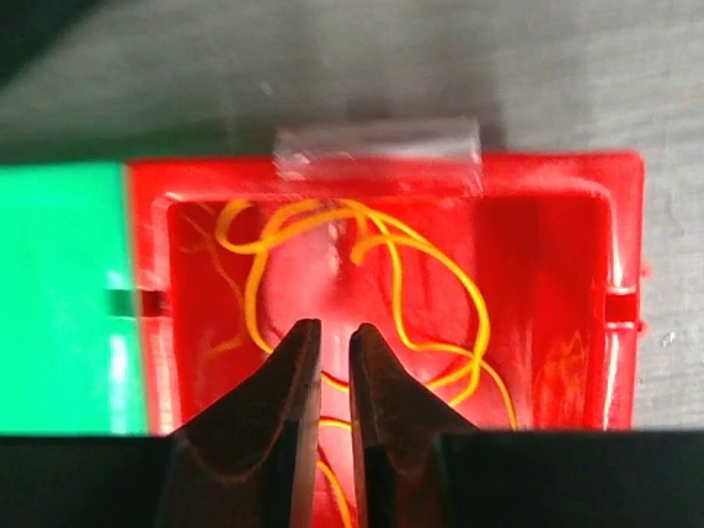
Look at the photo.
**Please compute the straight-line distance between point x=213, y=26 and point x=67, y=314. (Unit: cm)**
Approx. 12.2 cm.

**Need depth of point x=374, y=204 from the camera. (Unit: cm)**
Approx. 21.6 cm.

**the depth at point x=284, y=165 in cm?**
Approx. 14.2 cm.

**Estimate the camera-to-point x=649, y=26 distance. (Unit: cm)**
Approx. 20.0 cm.

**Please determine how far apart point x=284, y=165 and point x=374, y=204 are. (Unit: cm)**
Approx. 7.8 cm.

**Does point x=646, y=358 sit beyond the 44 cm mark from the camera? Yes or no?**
No.

